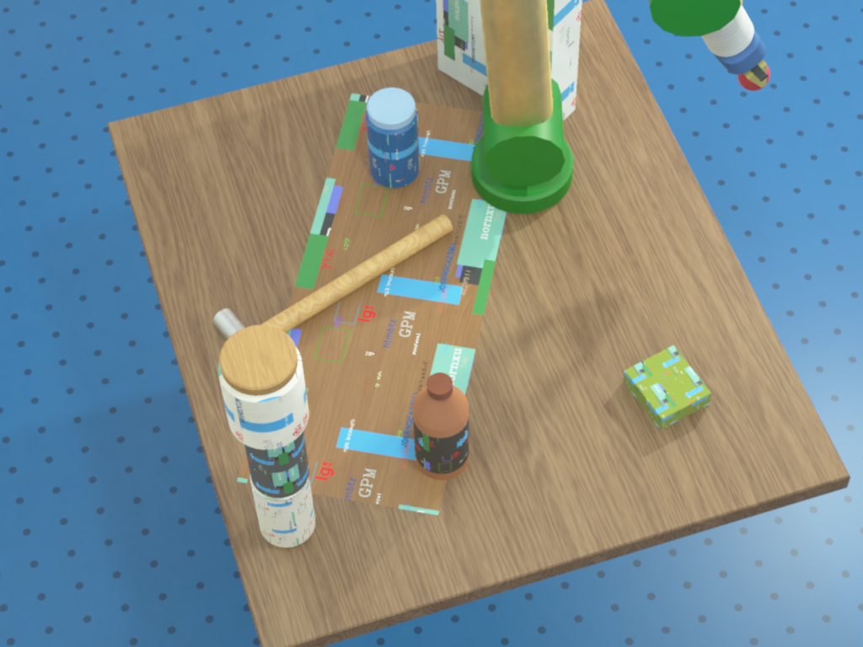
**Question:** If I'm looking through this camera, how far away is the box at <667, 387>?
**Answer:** I'd say 2.30 meters.

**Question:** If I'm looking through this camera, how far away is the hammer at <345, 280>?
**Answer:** I'd say 2.40 meters.

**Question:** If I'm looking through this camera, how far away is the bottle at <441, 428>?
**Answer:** I'd say 2.17 meters.

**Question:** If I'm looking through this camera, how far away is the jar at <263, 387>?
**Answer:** I'd say 1.91 meters.

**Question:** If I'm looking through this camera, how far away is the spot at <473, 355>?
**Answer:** I'd say 2.36 meters.

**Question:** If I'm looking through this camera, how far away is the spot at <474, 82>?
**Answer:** I'd say 2.59 meters.

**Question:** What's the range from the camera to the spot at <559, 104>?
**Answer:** It's roughly 2.43 meters from the lens.

